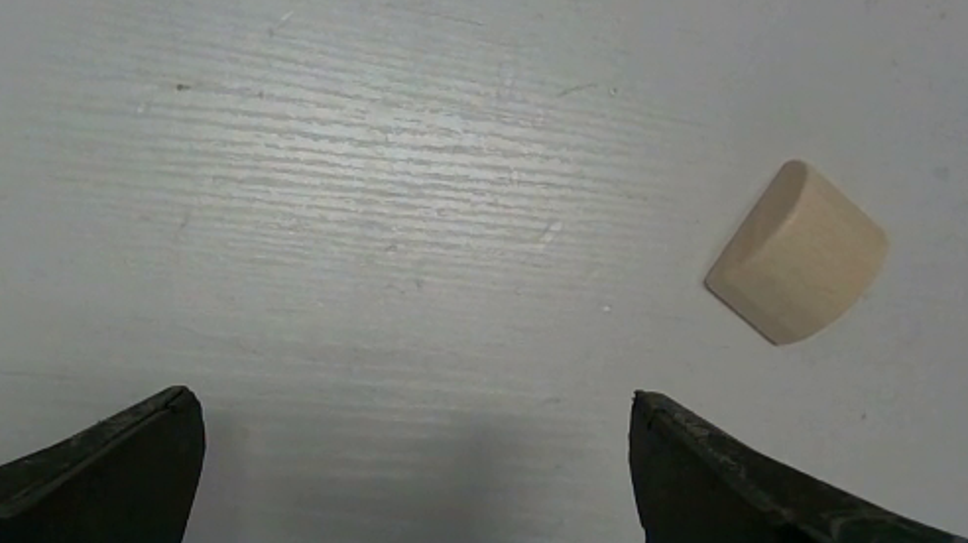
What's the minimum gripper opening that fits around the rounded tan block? About 1.4 in.
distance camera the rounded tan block Depth: 7.7 in.
